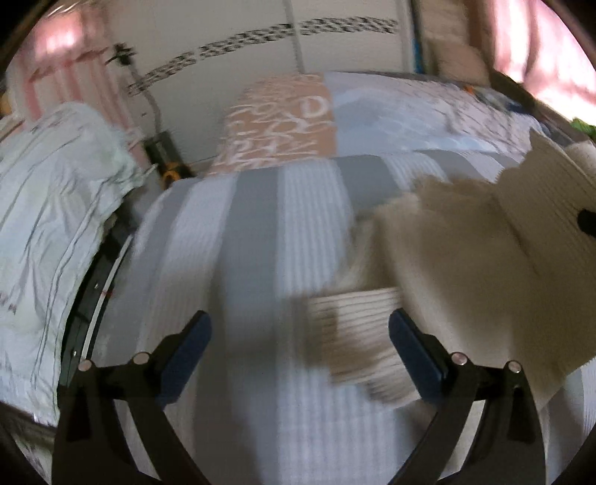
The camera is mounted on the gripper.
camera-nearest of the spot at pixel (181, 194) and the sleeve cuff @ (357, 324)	the sleeve cuff @ (357, 324)
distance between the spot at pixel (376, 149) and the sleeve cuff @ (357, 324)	27 inches
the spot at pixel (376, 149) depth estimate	27 inches
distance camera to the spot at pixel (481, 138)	20 inches
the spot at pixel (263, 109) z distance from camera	41 inches
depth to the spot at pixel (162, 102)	70 inches
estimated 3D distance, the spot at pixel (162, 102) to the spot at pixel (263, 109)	65 inches
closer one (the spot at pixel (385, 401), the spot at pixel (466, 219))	the spot at pixel (385, 401)
